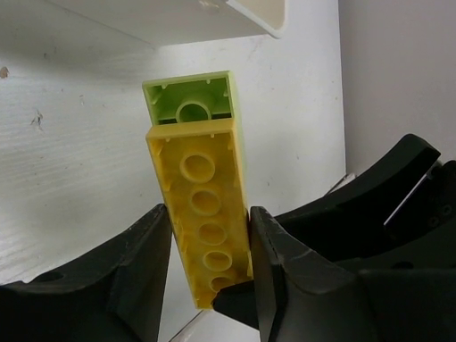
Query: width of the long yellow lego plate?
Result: 3.0 cm
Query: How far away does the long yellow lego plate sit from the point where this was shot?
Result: 12.7 cm
